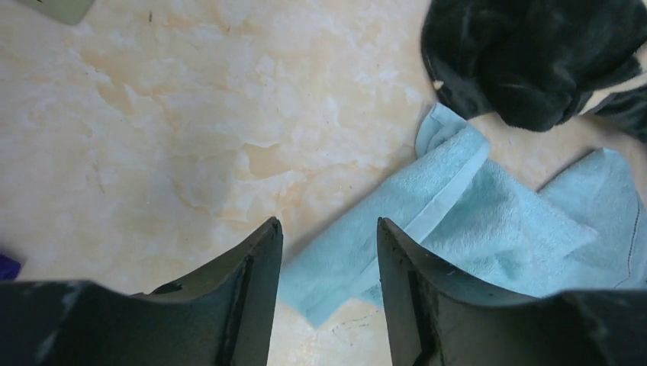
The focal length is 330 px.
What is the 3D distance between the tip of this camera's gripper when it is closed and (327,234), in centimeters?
12.7

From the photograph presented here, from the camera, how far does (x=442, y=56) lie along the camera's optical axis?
0.33 m

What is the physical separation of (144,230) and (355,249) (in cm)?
16.1

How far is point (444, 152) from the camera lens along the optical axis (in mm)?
298

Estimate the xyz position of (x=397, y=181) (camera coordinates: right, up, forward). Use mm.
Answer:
(61, 2, 295)

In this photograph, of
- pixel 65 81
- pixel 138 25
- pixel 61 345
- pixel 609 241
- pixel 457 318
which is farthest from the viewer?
pixel 609 241

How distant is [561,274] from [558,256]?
2.5 cm

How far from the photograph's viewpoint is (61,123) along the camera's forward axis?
21.4cm

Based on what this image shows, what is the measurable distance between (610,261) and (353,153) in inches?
15.09

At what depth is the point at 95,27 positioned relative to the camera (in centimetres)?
22.7

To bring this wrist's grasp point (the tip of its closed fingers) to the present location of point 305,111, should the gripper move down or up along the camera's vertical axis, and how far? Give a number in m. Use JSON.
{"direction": "up", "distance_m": 0.080}

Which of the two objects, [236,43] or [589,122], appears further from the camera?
[589,122]

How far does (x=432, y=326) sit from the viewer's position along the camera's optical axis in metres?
0.07

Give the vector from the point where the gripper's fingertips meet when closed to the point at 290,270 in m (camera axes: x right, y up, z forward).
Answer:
(-0.031, -0.050, 0.112)

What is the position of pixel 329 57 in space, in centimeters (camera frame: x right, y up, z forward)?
(0.1, 11.2, 29.4)

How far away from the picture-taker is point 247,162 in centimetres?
25.7

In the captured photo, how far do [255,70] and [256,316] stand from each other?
8.65 inches

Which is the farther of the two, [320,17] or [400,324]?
[320,17]

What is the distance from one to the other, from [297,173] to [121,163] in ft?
0.41

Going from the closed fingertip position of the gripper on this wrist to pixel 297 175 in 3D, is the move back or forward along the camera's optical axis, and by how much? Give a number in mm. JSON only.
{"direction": "forward", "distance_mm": 122}

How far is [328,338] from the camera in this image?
0.27m

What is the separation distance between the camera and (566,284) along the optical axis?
1.249ft

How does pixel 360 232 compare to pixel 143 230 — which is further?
pixel 360 232

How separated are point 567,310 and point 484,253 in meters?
0.28

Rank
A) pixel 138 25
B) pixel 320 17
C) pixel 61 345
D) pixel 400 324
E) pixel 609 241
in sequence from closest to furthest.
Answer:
1. pixel 61 345
2. pixel 400 324
3. pixel 138 25
4. pixel 320 17
5. pixel 609 241

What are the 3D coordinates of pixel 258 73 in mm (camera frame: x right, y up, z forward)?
(-58, 89, 268)

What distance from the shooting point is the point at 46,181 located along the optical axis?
20.8 cm
